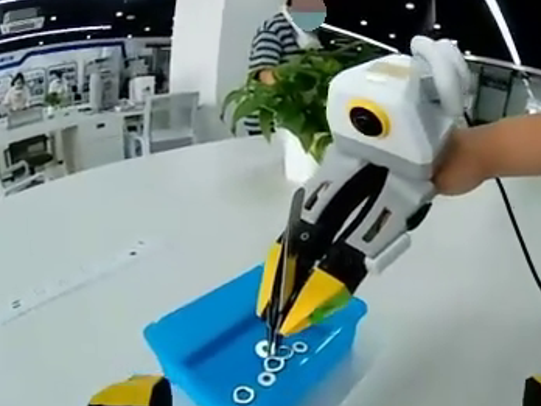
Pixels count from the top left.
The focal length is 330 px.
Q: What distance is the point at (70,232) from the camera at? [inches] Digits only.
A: 20.6
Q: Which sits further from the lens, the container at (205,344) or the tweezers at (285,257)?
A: container
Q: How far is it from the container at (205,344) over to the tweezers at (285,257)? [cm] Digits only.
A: 15.1
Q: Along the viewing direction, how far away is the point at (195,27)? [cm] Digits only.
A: 316.6
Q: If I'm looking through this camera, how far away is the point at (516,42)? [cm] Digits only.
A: 400.7
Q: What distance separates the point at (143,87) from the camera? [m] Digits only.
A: 3.216
